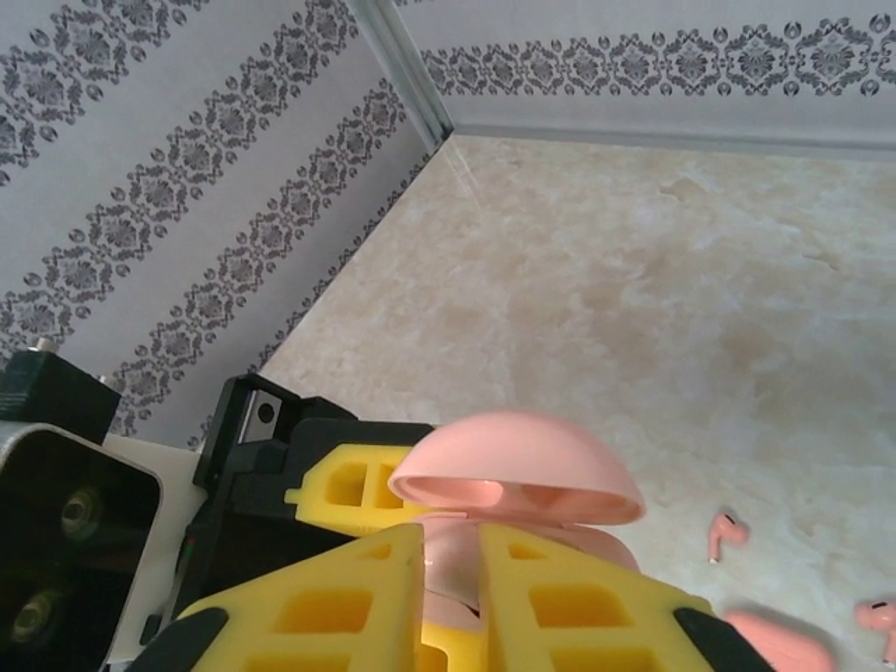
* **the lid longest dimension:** 1.6 inches
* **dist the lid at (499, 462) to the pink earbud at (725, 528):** 12.9 inches
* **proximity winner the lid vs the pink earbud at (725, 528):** the lid
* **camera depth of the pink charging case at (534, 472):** 3.7 inches
